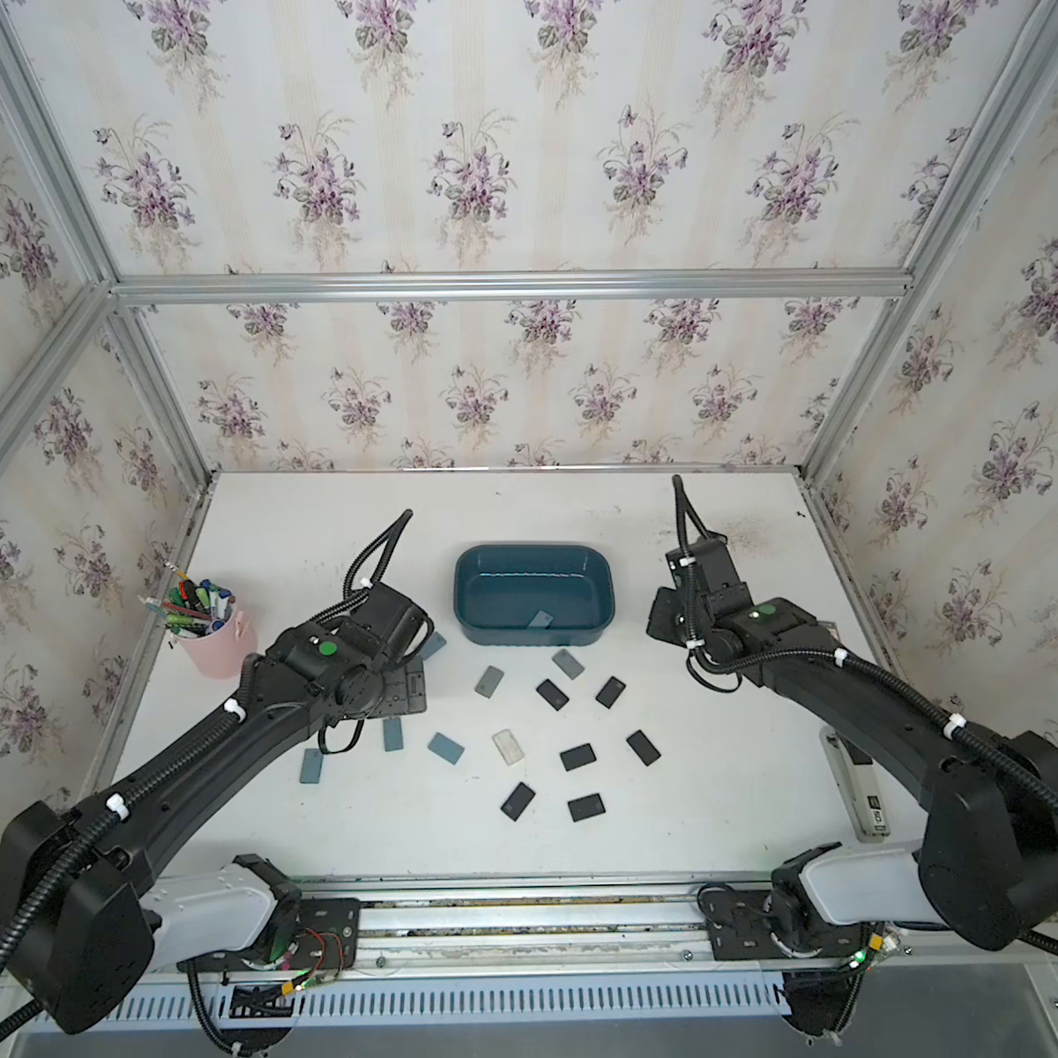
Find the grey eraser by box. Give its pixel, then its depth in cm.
(567, 664), 96.4 cm
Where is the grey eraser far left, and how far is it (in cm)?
(312, 760), 86.6 cm
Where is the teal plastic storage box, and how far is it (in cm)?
(498, 589), 103.4 cm
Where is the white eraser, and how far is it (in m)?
(504, 741), 0.885 m
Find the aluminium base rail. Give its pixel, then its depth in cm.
(604, 951), 73.1 cm
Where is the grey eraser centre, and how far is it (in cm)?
(489, 679), 94.8 cm
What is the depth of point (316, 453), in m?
1.22
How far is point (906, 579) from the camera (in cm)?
102.1
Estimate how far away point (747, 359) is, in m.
1.10
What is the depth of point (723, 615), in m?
0.66
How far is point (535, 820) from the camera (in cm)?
82.5
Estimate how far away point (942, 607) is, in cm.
94.7
